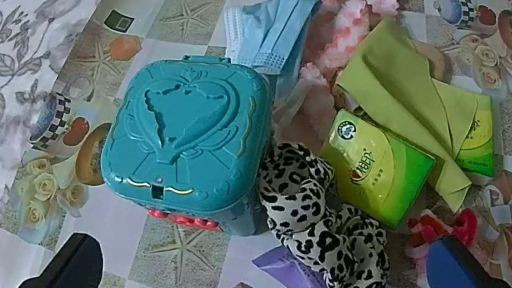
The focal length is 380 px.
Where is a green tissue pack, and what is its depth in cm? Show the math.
Pixel: (380, 173)
Endpoints: (324, 143), (416, 195)
Span in pixels = sqrt((416 - 324)**2 + (195 - 143)**2) = 106 px
Real span ~ 6.2 cm
Distance = focal length * real span / span in pixels = 380 * 6.2 / 106 = 22.2 cm
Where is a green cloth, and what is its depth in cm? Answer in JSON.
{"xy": [387, 77], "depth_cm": 24.4}
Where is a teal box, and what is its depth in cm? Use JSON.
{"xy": [185, 147], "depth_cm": 17.9}
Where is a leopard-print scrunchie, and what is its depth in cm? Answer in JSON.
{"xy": [342, 243], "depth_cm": 17.6}
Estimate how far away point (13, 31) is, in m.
0.387
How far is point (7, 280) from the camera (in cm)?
23.1
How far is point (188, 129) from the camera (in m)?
0.181
